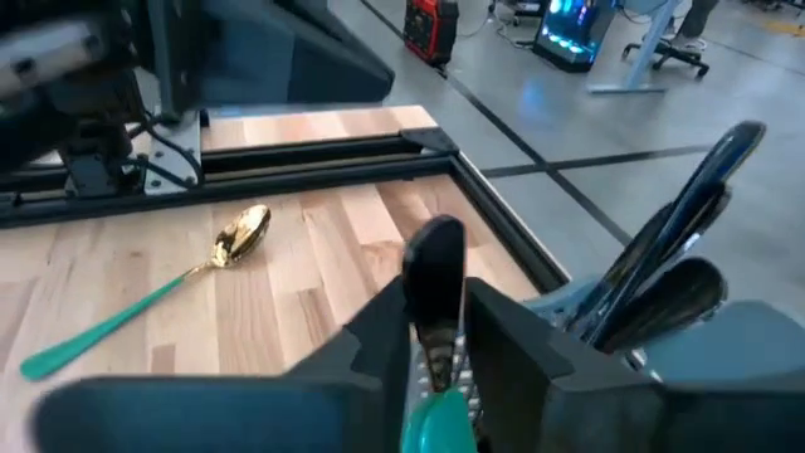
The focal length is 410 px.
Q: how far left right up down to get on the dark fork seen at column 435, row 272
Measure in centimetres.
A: 0.2 centimeters to the left, 1.2 centimeters up
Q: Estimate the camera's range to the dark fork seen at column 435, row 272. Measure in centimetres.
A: 9.5 centimeters
